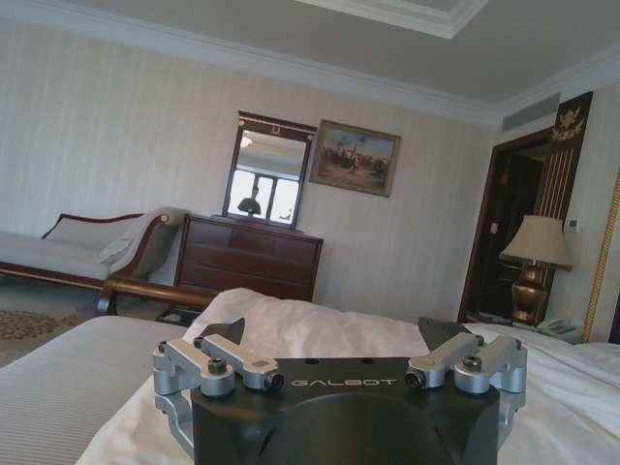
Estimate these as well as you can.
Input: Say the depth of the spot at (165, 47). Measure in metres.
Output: around 3.46 m
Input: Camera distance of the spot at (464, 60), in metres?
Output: around 3.03 m
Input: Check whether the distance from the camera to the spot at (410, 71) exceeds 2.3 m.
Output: yes
